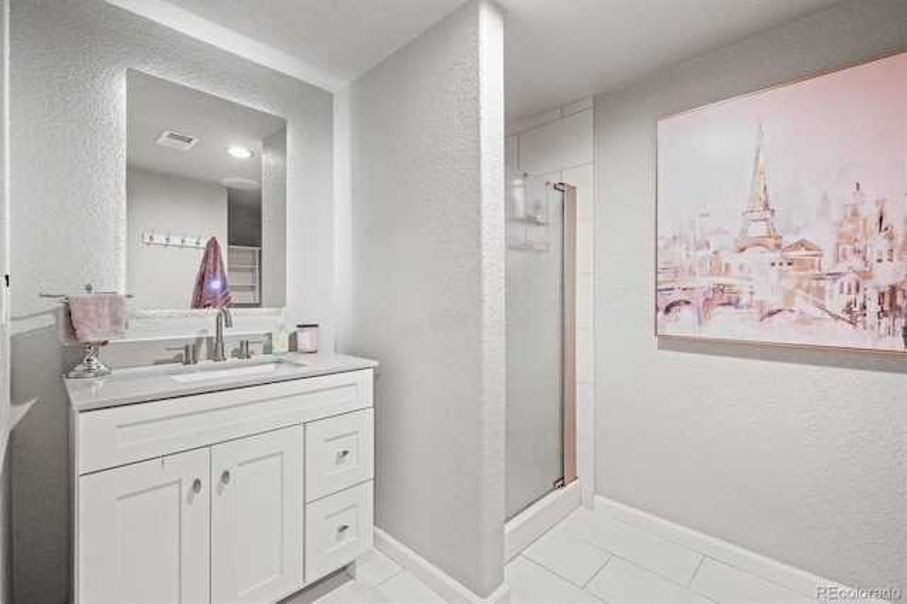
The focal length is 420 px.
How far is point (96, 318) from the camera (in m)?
1.394
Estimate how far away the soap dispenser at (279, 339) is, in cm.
194.5
